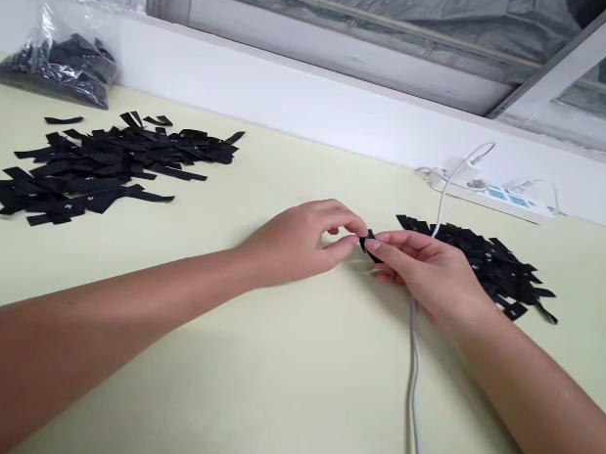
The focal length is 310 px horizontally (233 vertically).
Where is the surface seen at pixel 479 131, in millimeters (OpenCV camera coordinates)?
(309, -227, 567)

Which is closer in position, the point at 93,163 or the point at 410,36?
the point at 93,163

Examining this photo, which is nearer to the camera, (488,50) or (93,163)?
(93,163)

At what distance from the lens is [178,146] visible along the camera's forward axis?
40.6 centimetres

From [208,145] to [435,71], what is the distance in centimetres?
47.3

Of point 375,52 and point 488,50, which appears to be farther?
point 488,50

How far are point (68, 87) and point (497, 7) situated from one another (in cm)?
82.0

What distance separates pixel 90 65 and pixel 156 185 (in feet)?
1.032

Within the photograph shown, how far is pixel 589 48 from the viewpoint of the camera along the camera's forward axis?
0.477 metres

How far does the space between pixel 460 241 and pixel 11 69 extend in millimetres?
713

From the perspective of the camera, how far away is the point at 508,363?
0.276 m

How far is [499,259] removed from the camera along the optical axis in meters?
0.445

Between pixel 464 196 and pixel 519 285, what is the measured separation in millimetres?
235

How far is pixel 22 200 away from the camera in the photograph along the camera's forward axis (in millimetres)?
276

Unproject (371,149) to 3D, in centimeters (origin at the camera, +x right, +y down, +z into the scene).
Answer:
(12.9, -19.8, 59.5)

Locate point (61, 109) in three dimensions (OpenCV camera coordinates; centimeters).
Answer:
(-35.1, -22.5, 39.3)

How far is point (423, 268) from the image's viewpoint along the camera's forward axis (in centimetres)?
30.6

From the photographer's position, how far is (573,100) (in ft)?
1.887

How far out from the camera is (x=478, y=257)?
437 millimetres

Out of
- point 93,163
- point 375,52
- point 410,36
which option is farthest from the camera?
point 410,36

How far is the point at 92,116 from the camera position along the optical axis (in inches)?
16.10

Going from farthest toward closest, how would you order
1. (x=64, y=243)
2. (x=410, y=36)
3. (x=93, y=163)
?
(x=410, y=36), (x=93, y=163), (x=64, y=243)

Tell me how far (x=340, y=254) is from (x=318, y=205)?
0.063 meters
